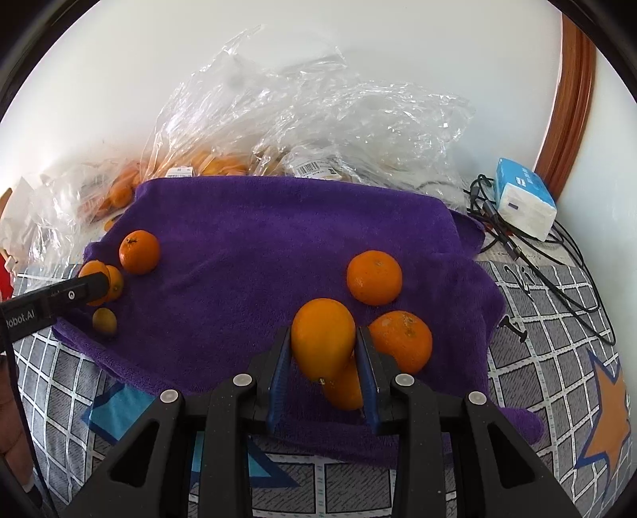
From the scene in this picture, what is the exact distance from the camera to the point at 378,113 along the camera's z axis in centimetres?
24.0

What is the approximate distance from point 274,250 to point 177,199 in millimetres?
139

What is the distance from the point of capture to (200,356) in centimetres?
14.2

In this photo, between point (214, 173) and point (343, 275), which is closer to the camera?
point (343, 275)

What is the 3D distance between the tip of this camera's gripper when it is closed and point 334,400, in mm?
34

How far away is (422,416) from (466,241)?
20.6 centimetres

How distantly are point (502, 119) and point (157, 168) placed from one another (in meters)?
0.55

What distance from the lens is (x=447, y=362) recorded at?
0.447ft

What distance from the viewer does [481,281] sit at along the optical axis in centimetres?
14.4

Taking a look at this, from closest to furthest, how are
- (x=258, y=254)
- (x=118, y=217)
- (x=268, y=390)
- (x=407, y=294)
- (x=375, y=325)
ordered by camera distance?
(x=268, y=390) < (x=375, y=325) < (x=407, y=294) < (x=258, y=254) < (x=118, y=217)

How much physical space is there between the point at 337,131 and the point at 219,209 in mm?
164

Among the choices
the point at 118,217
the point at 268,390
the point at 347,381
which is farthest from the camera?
the point at 118,217

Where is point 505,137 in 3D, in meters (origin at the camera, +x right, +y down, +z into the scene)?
(0.324, -0.239, 0.297)

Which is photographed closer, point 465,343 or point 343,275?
point 465,343

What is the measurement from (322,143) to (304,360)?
0.783 ft

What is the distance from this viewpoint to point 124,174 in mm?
257

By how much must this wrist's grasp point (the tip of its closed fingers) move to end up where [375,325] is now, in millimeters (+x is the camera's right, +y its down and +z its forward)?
(29, -5, 8)

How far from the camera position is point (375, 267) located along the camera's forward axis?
0.16m

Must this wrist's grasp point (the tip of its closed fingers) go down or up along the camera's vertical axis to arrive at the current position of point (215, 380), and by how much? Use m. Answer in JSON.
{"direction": "down", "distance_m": 0.032}

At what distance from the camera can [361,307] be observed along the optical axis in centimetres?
17.0

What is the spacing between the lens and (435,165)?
0.28m

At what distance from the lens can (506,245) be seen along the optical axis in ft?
0.74

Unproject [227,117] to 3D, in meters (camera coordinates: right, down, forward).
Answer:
(-0.127, -0.204, 0.260)

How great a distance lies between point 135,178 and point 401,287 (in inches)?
15.56

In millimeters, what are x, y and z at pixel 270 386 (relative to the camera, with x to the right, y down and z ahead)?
(-17, 37, 72)

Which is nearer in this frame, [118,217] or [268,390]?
[268,390]

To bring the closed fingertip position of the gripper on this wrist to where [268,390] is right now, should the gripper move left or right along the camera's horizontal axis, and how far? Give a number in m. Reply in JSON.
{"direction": "left", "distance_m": 0.018}
